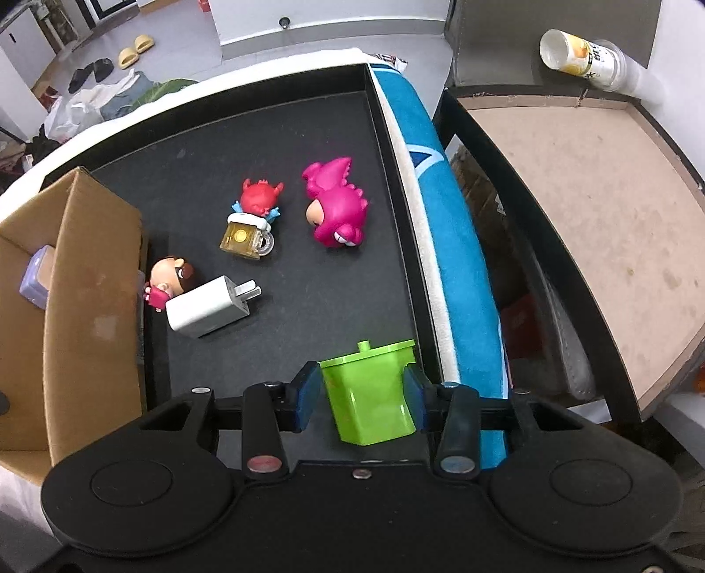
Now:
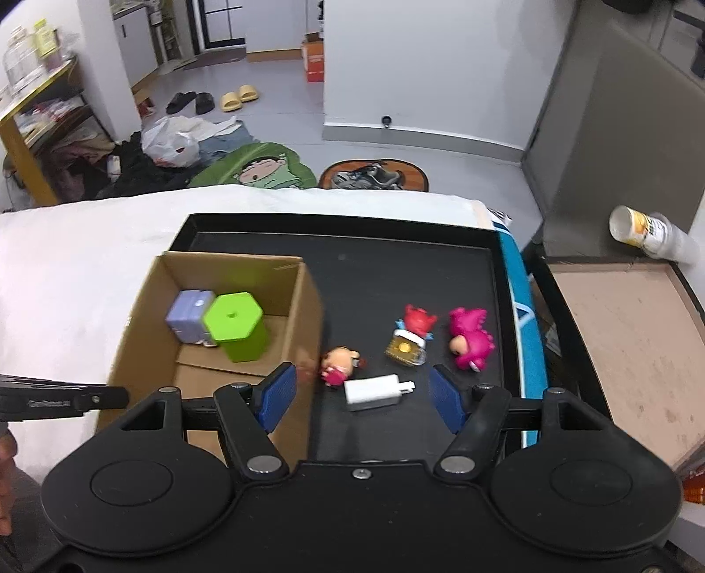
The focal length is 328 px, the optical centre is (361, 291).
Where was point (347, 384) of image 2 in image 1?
[168, 304]
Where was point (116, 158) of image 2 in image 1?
[29, 156]
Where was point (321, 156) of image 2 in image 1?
hidden
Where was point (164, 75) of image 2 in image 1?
[64, 60]
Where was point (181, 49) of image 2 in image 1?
[75, 29]
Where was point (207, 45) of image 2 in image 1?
[101, 15]
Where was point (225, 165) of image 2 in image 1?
hidden
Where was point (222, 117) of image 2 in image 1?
[122, 75]
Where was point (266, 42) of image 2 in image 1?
out of view
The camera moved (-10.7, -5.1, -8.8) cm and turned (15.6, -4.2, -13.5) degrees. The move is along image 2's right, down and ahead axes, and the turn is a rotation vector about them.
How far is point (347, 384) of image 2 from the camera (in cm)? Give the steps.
Match in image 1: (168, 304)
Lens distortion: too large to triangulate
Estimated depth ≈ 28.6 cm
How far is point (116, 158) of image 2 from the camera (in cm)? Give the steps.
Match in image 1: (29, 156)
Lens distortion: too large to triangulate
Estimated depth ≈ 118.6 cm
